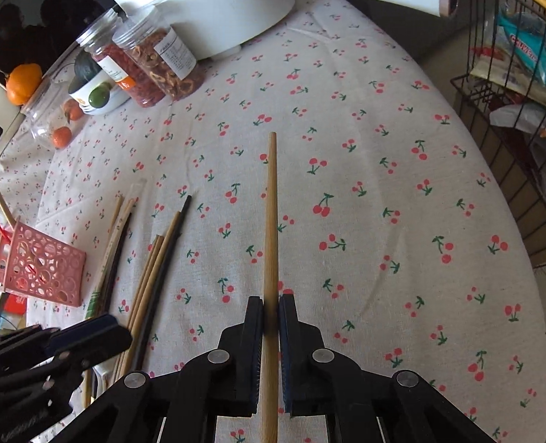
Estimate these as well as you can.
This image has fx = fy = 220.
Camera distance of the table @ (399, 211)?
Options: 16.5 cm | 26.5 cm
16.5 cm
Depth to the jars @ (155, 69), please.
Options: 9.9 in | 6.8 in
9.9 in
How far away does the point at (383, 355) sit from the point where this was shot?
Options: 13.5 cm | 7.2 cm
13.5 cm
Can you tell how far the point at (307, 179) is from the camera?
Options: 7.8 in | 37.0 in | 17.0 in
7.8 in
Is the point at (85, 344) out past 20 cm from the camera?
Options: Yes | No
No
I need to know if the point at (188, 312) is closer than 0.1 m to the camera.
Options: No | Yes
No
